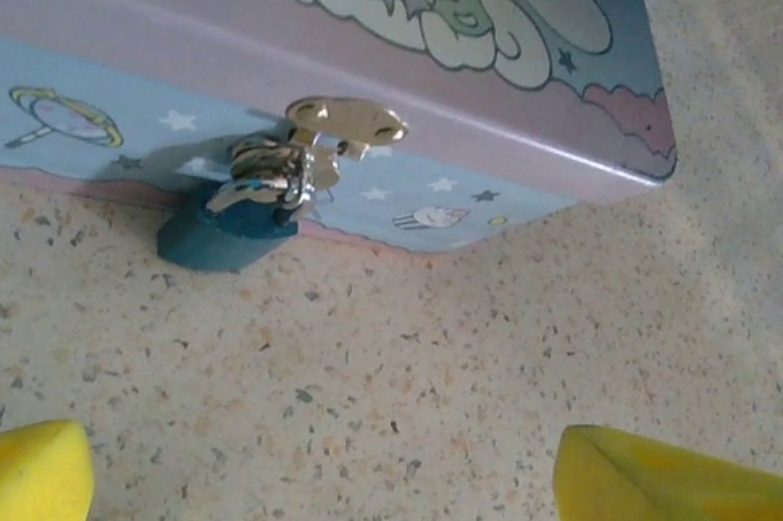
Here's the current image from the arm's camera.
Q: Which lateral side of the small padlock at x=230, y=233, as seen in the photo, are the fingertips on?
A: right
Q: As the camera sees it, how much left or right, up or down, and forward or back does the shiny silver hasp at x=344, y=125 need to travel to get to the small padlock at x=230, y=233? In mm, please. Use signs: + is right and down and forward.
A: -23, 18, 27
